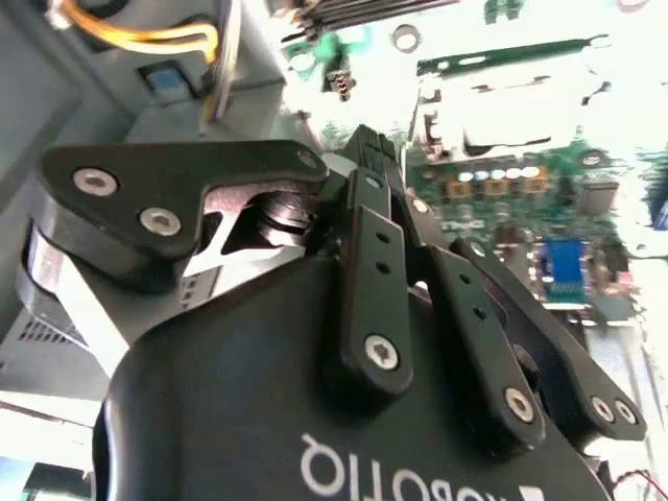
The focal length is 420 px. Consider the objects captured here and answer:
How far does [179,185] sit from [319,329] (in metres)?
0.043

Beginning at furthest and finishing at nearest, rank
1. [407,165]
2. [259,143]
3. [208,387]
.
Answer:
[407,165], [259,143], [208,387]

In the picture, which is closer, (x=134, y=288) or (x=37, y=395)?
(x=134, y=288)

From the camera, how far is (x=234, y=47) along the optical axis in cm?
16.2

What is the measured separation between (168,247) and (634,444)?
10.7 cm

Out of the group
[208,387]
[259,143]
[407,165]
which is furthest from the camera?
[407,165]

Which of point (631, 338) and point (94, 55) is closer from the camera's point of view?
point (94, 55)

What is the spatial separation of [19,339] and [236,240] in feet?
0.343

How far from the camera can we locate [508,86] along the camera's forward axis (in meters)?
0.161

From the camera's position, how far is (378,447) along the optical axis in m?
0.064

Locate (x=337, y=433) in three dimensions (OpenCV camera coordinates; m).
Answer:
(0.001, 0.028, 0.063)

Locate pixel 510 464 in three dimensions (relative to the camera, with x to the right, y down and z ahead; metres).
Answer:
(0.032, 0.038, 0.072)

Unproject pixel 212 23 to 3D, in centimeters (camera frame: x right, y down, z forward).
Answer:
(-4.1, -7.8, 14.3)

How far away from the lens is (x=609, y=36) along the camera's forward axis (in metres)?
0.144

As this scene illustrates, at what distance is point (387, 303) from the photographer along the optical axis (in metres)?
0.080

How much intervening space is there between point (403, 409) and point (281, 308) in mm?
28

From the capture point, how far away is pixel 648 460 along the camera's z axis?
197mm

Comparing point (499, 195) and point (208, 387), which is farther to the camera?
point (499, 195)

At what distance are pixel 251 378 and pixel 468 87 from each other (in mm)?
149

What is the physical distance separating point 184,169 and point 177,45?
5.7 centimetres

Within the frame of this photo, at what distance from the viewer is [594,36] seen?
145mm

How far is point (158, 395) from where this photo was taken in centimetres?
5.5

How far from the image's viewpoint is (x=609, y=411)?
9.3 cm
